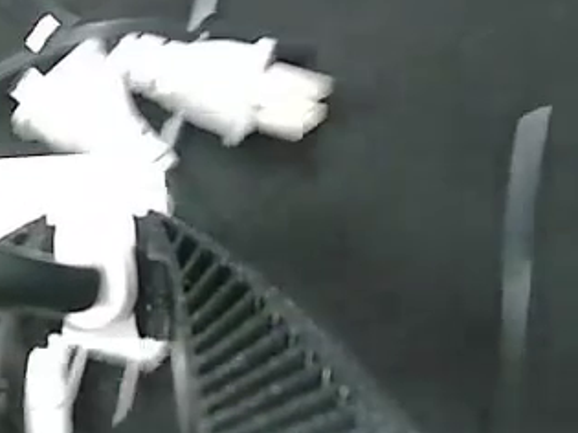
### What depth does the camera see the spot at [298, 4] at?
about 228 mm

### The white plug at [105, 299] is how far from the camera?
about 121 mm

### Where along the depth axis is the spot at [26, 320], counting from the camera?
about 107 mm

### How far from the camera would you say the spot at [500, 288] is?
about 214 mm

